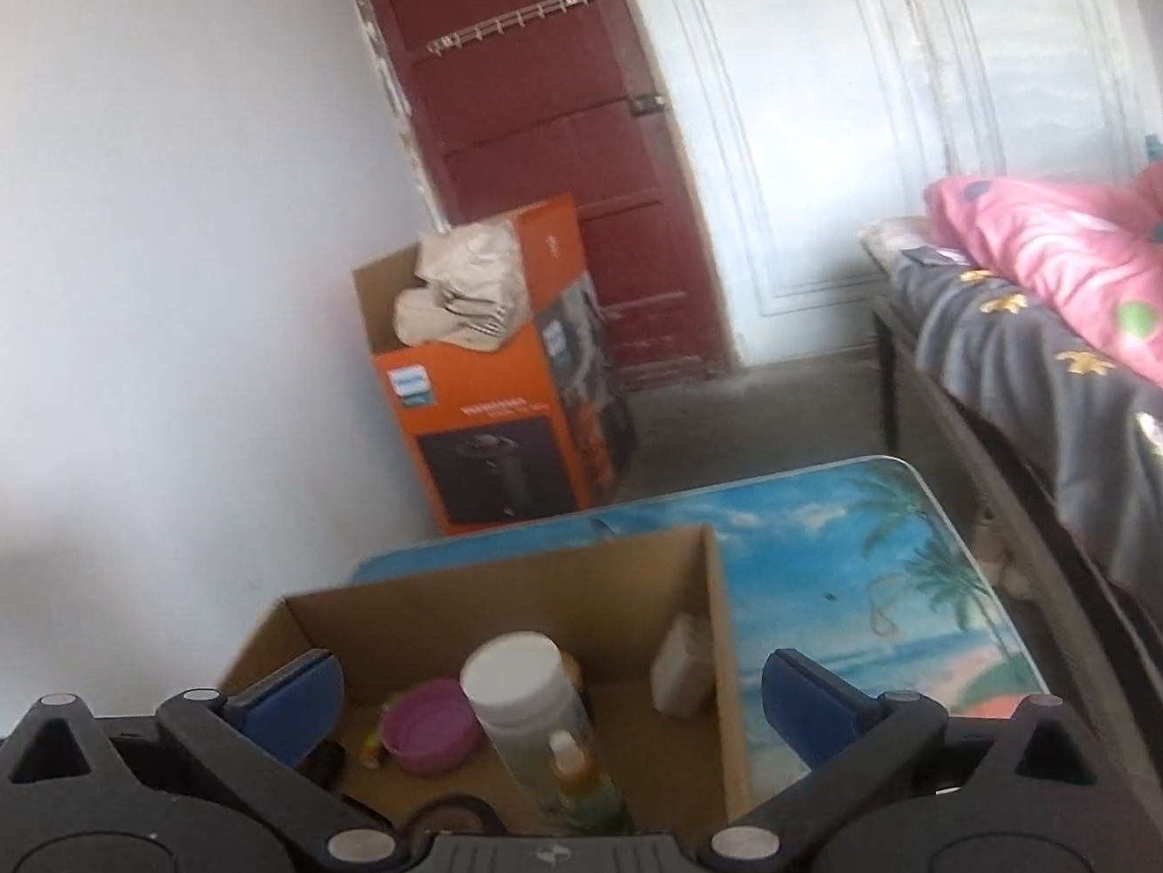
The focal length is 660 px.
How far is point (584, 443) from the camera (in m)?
1.49
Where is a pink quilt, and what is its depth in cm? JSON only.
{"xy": [1088, 278], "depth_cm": 52.9}
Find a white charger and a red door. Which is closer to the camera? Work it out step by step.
White charger: at (683, 665), depth ≈ 36.4 cm
Red door: at (534, 120), depth ≈ 176.5 cm
Compare the depths: 36.4 < 176.5
Answer: white charger
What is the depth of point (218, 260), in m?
1.12
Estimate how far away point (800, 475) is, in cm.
59.1
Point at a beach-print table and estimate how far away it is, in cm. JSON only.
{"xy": [851, 586], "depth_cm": 43.9}
